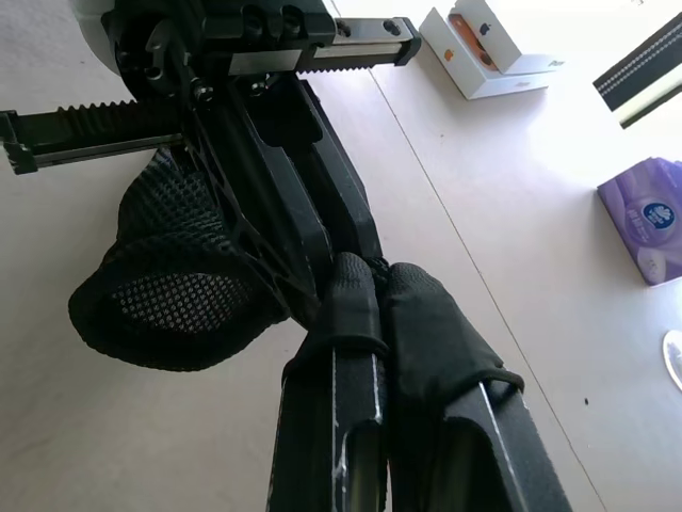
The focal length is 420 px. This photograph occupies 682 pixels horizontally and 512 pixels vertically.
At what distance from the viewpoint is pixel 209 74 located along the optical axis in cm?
10.2

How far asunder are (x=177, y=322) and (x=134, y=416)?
47 millimetres

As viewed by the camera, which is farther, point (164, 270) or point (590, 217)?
point (590, 217)

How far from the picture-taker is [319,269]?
0.309 ft

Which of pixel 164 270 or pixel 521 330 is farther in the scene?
pixel 521 330

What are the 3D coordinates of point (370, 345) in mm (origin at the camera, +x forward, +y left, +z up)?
(61, -5, -13)

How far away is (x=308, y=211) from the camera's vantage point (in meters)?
0.099

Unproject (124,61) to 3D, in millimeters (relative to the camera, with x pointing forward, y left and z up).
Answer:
(110, 55, 51)

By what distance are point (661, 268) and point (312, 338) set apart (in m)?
0.480

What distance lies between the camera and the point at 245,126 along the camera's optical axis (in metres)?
0.103

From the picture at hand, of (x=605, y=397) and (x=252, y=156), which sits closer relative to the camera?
(x=252, y=156)

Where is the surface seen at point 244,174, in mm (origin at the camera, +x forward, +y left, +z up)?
(102, 21, 19)

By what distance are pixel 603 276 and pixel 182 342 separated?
402mm

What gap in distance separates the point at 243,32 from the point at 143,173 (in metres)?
0.094

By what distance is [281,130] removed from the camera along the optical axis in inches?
4.70

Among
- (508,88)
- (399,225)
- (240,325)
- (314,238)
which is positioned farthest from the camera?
(508,88)

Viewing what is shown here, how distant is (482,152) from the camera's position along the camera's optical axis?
0.388m

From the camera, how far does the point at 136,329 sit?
0.485 feet

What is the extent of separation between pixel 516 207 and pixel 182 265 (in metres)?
0.332

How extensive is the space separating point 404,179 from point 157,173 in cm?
19.8

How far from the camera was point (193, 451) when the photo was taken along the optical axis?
16.9cm

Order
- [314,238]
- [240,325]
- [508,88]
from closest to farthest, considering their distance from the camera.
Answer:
[314,238] → [240,325] → [508,88]

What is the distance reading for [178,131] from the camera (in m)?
0.120
